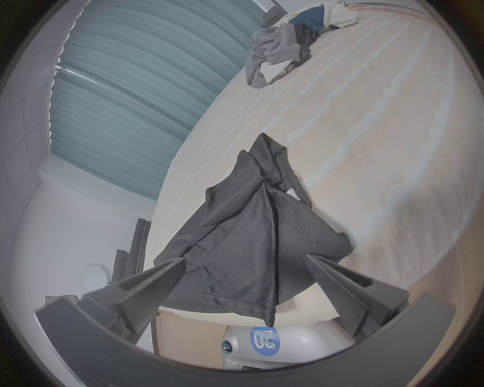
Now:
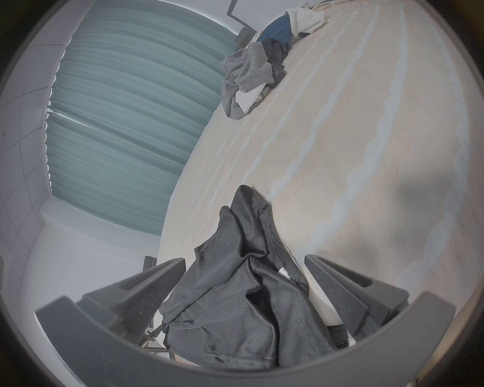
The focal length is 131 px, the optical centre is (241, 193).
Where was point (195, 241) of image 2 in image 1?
[203, 190]
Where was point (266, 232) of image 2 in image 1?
[280, 167]
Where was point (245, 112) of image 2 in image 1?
[268, 82]
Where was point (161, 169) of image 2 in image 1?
[165, 132]
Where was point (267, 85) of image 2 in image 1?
[292, 63]
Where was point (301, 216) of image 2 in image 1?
[311, 155]
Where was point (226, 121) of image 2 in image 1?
[245, 89]
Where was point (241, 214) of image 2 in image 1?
[259, 155]
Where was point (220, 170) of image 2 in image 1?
[236, 128]
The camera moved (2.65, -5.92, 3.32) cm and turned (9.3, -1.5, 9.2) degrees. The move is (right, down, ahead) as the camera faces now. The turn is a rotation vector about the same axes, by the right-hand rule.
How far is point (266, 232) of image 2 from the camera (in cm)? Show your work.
Same point in image 1: (280, 167)
Lens distortion: small
With the camera's turn undone = (280, 167) rotated by (-9.3, 1.5, -9.2) degrees = (280, 182)
Parallax in y = 182 - 232 = -50 px
Pixels from centre = 182 - 193 = -11 px
Depth = (focal length * move down - pixels from centre * move ahead) / parallax = (131 * (-5.92) - (-11) * 3.32) / (-50) = (-775.52 - (-36.52)) / (-50) = -739 / (-50) = 14.8 cm
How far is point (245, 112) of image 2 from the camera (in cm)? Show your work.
Same point in image 1: (268, 82)
Lens distortion: too large to triangulate
Depth by eye: about 31.6 cm
